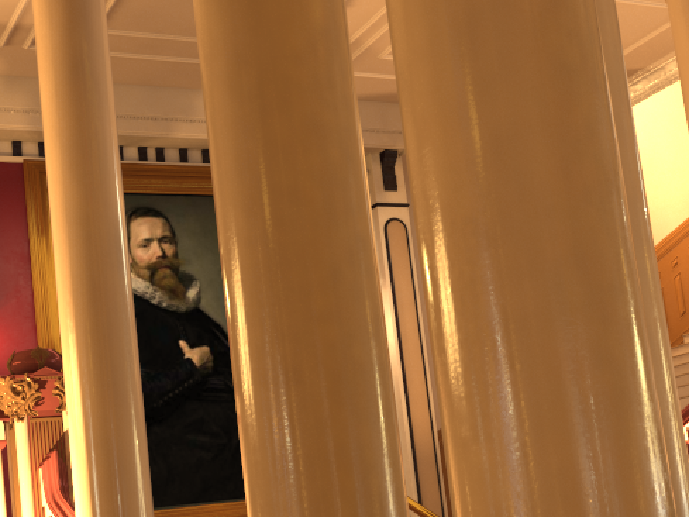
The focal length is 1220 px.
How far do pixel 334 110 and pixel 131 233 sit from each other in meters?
8.68

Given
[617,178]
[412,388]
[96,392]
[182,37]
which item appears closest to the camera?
[617,178]

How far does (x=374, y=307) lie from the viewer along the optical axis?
2671mm

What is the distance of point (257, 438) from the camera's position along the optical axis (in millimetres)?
2577

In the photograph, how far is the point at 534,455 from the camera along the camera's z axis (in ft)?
5.87

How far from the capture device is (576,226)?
187cm

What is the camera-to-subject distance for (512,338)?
1.83 meters

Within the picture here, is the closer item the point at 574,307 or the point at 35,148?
the point at 574,307

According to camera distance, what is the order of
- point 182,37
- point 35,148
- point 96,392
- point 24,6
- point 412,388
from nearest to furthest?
1. point 96,392
2. point 24,6
3. point 182,37
4. point 35,148
5. point 412,388

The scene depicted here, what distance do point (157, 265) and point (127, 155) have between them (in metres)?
1.08

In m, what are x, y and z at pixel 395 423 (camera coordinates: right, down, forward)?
(0.12, 0.36, 2.65)

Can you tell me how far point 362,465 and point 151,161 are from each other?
9.31m

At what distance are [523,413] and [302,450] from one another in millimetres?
808

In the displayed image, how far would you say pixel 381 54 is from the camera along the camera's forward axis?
11.2 m

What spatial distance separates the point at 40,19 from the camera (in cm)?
610

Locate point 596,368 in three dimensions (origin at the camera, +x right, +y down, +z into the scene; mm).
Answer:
(383, 165, 1818)

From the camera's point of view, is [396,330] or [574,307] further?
[396,330]

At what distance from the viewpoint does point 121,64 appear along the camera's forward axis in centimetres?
1074

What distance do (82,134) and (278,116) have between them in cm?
342

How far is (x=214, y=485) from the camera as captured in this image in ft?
35.8

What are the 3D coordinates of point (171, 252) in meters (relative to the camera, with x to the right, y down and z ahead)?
(-1.57, -0.04, 11.33)

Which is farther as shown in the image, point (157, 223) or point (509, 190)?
point (157, 223)

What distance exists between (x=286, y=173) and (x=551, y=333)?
3.23 ft
